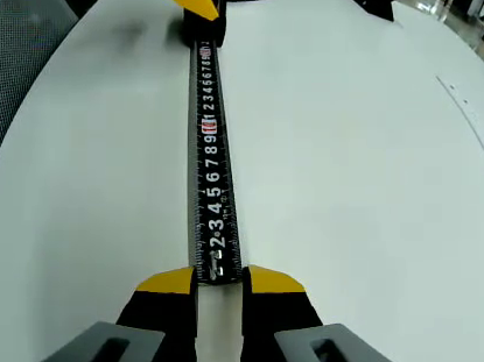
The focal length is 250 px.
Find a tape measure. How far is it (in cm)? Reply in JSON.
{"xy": [216, 228], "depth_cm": 12.4}
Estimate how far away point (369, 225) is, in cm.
14.0
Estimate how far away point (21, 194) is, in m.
0.14
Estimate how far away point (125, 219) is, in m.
0.14
